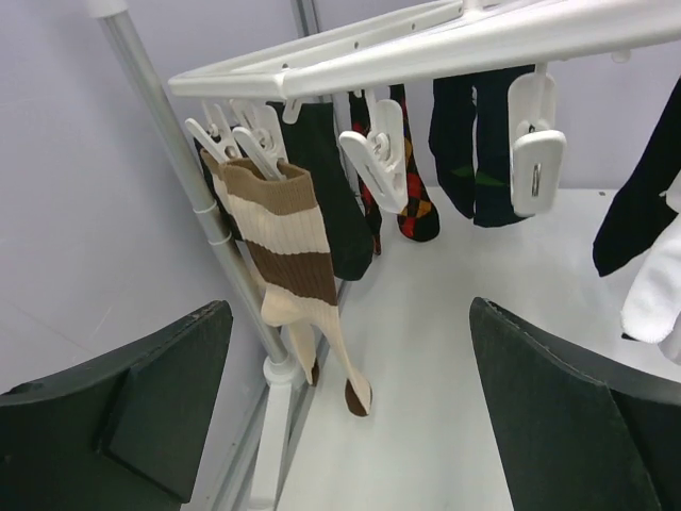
distance from camera to pixel (592,454)? I need it in cm. A rough figure will do. Digits only.
7
How far is pixel (399,401) from me, looking through this camera? I need it in cm. A rough figure will do. Digits only.
50
Roughly how far is pixel (215,142) from the brown-beige sock @ (282,245) in the actual scene? I need it in cm. A rough figure will do. Digits only.
10
What's the as-the-crow-flies distance from pixel (399,401) to pixel (170,25)? I need it in cm. A rough figure will do. Digits only.
47
Distance of the brown-beige sock @ (282,245) from the lens? I need it in cm. A rough figure will do. Digits only.
31
Figure out whether pixel (170,25) or pixel (205,470) is nearer the camera.
pixel (170,25)
From the camera, how far is pixel (215,142)? I need it in cm. A rough figure will do. Digits only.
32
